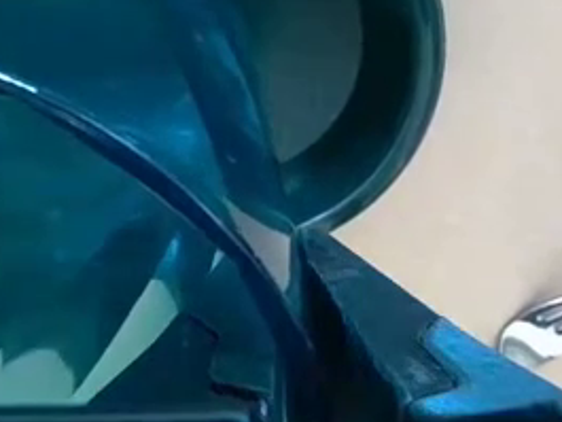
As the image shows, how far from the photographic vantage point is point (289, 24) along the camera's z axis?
0.775 ft

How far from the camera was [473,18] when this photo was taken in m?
0.26

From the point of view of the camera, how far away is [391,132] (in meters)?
0.23

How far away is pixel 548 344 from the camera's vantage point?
1.005ft

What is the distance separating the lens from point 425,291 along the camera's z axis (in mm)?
300

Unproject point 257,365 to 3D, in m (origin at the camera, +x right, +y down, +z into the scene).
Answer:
(-0.002, 0.014, 0.066)

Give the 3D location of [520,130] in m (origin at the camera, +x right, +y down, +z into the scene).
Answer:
(0.094, -0.032, 0.277)

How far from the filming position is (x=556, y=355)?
30.8cm

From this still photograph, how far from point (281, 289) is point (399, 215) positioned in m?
0.21

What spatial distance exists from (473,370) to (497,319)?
0.25 m

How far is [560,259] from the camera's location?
295mm

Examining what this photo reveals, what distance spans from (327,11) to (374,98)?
34 millimetres

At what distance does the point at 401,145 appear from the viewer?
22.3 cm

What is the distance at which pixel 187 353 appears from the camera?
2.66 inches

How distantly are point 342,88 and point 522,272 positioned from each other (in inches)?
4.64

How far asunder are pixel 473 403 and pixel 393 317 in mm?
19

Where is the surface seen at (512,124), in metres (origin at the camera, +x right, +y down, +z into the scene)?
(0.091, -0.035, 0.277)

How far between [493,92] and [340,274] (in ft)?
0.67
